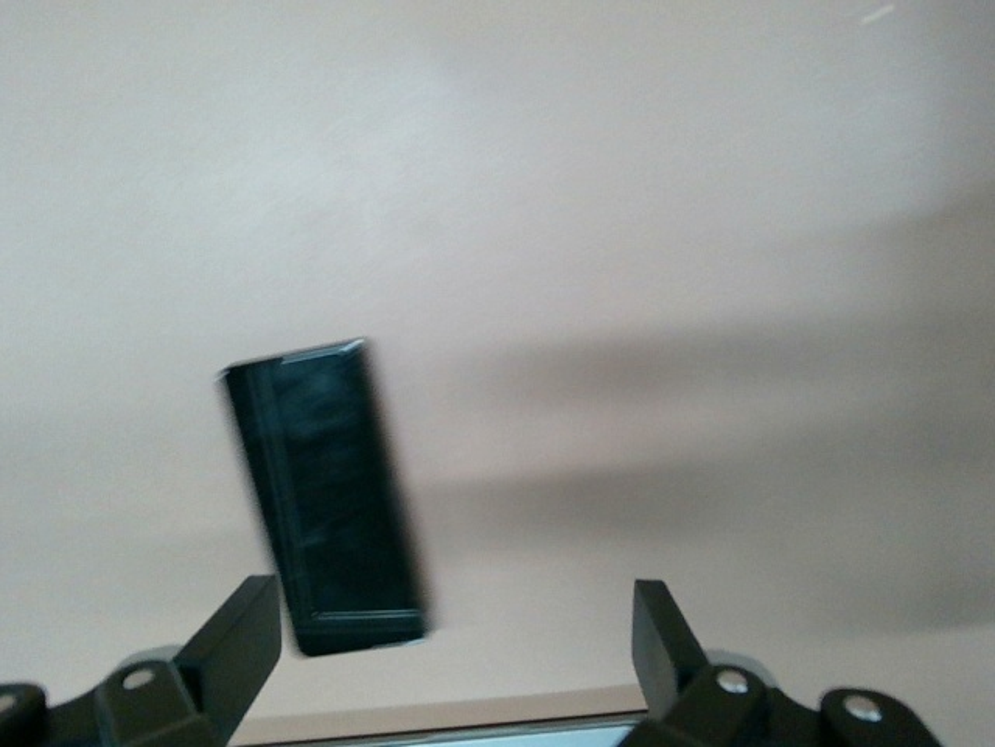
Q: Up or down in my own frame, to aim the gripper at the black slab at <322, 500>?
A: Shift down.
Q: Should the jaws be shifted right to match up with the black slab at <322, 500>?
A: no
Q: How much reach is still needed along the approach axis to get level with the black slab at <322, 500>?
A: 5.6 in more.
